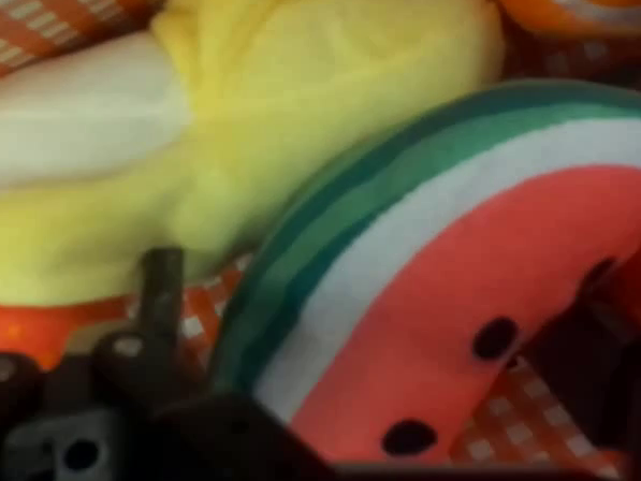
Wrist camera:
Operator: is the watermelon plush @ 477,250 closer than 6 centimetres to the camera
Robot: No.
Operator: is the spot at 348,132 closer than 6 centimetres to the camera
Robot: No.
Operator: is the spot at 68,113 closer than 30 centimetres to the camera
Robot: Yes.
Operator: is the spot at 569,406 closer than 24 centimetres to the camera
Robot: Yes.
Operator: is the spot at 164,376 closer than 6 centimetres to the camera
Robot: No.
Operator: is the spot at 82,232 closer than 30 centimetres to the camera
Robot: Yes.
